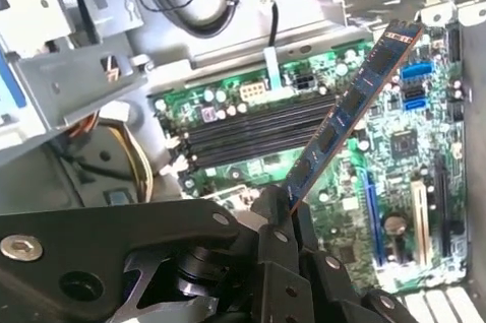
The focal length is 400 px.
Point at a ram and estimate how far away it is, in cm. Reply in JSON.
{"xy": [351, 107], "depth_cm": 14.2}
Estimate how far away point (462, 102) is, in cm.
31.2
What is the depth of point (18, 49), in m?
0.18
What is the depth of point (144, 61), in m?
0.31
